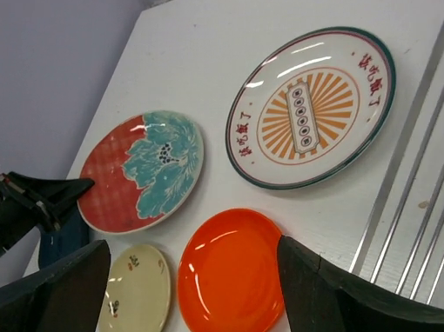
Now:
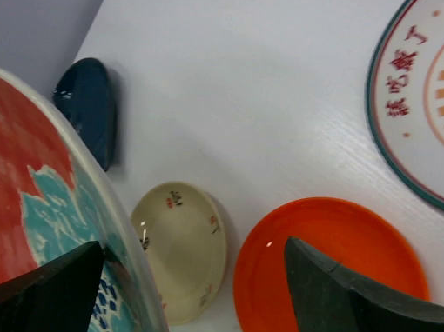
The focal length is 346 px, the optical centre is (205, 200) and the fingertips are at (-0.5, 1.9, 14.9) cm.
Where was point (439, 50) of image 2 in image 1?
[258, 119]
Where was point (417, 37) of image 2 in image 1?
[246, 116]
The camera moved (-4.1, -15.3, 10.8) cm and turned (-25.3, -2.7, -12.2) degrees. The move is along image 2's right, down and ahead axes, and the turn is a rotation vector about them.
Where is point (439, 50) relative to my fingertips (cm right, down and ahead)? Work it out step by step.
Same point in image 1: (258, 119)
Lens distortion: small
Corrected for the turn = (258, 119) rotated by (25.3, 2.7, 12.2) degrees = (328, -55)
Disparity in x = 328 - 439 = -111 px
Pixels from centre = 328 - 205 = 123 px
Depth = (focal length × move right - pixels from centre × move ahead) / disparity = (346 × (-4.1) - 123 × 10.8) / (-111) = (-1418.6 - 1328.4) / (-111) = -2747 / (-111) = 24.7 cm
Right of the camera ≈ 17.0 cm
Down from the camera ≈ -11.0 cm
Offset = (right, down, depth) - fingertips = (17.0, -11.0, 24.7) - (-0.5, 1.9, 14.9) = (17.5, -12.9, 9.8) cm
If I closed now, would that point be between the fingertips? no
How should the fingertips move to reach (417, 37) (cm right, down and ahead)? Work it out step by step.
Same point in image 1: (246, 116)
Lens distortion: small
Corrected for the turn = (246, 116) rotated by (25.3, 2.7, 12.2) degrees = (315, -63)
Disparity in x = 315 - 417 = -102 px
Pixels from centre = 315 - 205 = 110 px
Depth = (focal length × move right - pixels from centre × move ahead) / disparity = (346 × (-4.1) - 110 × 10.8) / (-102) = (-1418.6 - 1188) / (-102) = -2606.6 / (-102) = 25.6 cm
Right of the camera ≈ 16.0 cm
Down from the camera ≈ -12.3 cm
Offset = (right, down, depth) - fingertips = (16.0, -12.3, 25.6) - (-0.5, 1.9, 14.9) = (16.5, -14.2, 10.7) cm
If I closed now, would that point be between the fingertips? no
